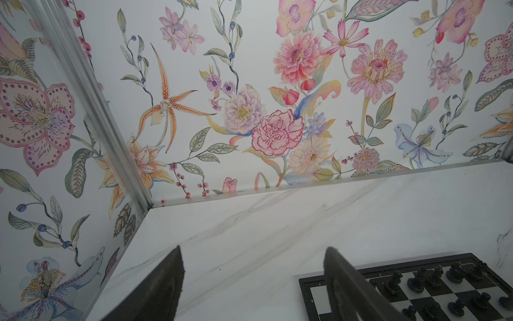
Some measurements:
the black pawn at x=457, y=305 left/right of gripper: Right.
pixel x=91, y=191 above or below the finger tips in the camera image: Above.
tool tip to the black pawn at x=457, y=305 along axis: 0.078 m.
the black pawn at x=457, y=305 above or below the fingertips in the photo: Below.
